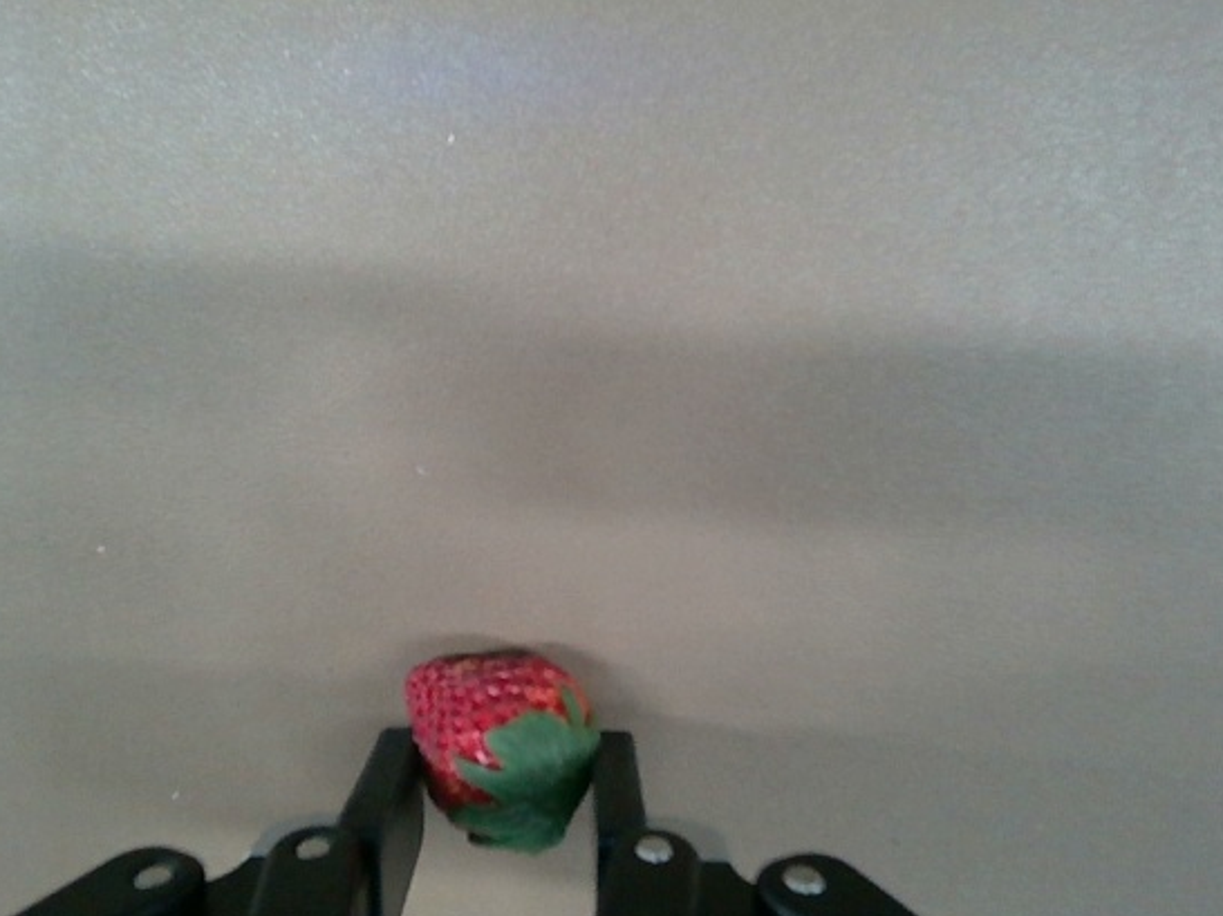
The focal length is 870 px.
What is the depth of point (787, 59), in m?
0.135
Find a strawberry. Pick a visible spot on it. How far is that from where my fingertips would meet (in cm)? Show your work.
Where the fingertips would meet: pixel (510, 782), depth ≈ 16.4 cm
Strawberry: pixel (505, 733), depth ≈ 14.2 cm
Forward = object depth - fingertip depth = 14.2 - 16.4 = -2.2 cm
Right of the fingertips ≈ 0.0 cm
Down from the fingertips ≈ -1.6 cm
Straight-line distance = √(forward² + right² + down²) = √((-2.2)² + 0.0² + (-1.6)²) = 2.7 cm
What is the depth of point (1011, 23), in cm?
13.3
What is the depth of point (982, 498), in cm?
15.2
